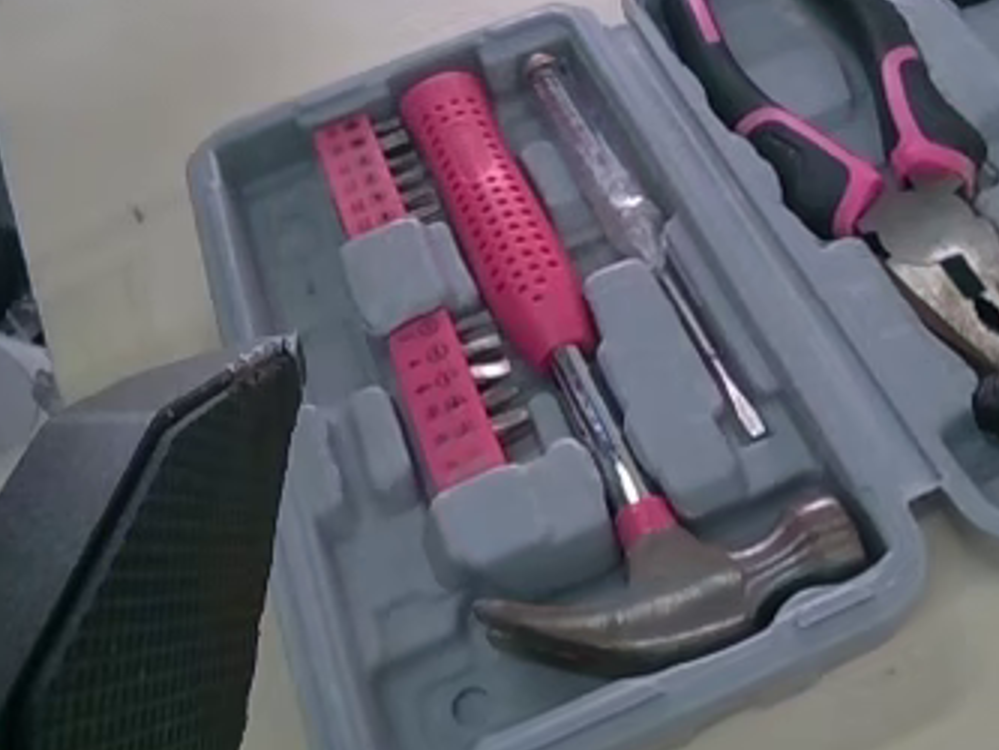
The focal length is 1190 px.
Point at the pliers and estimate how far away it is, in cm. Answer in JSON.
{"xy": [946, 253], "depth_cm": 26.8}
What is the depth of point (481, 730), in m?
0.220
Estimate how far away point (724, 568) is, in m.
0.230
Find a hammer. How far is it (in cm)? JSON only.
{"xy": [691, 598], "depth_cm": 22.7}
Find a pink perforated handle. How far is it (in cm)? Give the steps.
Pixel: (526, 274)
Edges: (461, 238), (539, 199)
Size in pixels = √((539 − 461)² + (238 − 199)²) = 87 px
Actual size ≈ 2.1 cm
Depth = focal length × actual size ÷ size in pixels = 1190 × 2.1 ÷ 87 = 28.7 cm
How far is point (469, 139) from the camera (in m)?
0.314
